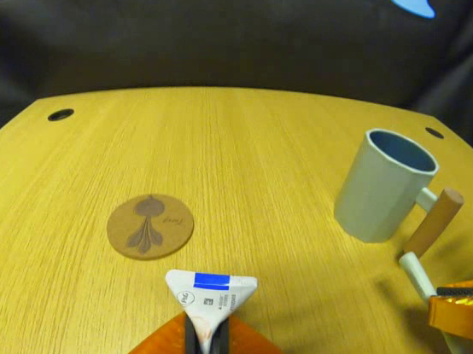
Query: If you cut the picture in two and binned the half with the cup, which half, left or right, did you bin? Answer in JSON.
Result: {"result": "right"}
Query: To slide the cup toward the centre of the photo, which side of it should you push on, right or left? Answer in JSON.
Result: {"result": "right"}
Query: With sorted(objs, key=lambda o: o.x), would the coaster at column 149, row 226 appear before or after a detection at the image's centre column? Answer in JSON.
Result: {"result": "before"}
Query: Which direction, left or right, would you tug the coaster at column 149, row 226 to get it nearer the middle of the image? Answer in JSON.
Result: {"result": "right"}
